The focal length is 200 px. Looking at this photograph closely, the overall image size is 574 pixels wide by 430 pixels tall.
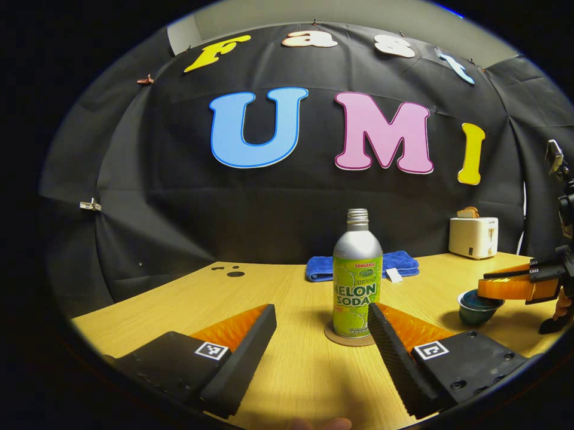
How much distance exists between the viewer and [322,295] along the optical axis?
38.7cm

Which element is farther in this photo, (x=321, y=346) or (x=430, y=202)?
(x=430, y=202)

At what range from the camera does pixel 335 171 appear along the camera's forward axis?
55.4cm

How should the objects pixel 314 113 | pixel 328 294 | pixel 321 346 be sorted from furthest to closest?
pixel 314 113
pixel 328 294
pixel 321 346

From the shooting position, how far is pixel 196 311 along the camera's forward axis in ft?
1.026

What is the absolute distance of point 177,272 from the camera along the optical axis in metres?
0.647

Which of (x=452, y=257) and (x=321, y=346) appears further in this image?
(x=452, y=257)

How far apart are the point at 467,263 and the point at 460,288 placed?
0.782ft

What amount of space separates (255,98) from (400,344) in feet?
2.404

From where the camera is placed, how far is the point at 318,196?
1.883 ft

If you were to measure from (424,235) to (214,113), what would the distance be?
90.8 cm

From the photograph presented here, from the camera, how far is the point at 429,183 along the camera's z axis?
0.525 m

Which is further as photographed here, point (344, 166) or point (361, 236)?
point (344, 166)

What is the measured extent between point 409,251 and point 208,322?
66.6 cm

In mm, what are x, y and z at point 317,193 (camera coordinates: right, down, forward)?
(93, -74, 573)

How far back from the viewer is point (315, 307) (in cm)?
32.9

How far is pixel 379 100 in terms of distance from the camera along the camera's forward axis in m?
0.497

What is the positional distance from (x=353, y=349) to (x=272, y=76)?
86.8 cm

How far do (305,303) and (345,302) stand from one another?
17.4cm

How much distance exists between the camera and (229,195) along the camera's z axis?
1.952 feet

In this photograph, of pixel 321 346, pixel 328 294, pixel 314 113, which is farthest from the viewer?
pixel 314 113

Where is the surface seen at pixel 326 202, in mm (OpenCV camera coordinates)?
(121, -43, 576)

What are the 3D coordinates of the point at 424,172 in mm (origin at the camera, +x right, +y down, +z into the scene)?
(462, -172, 518)
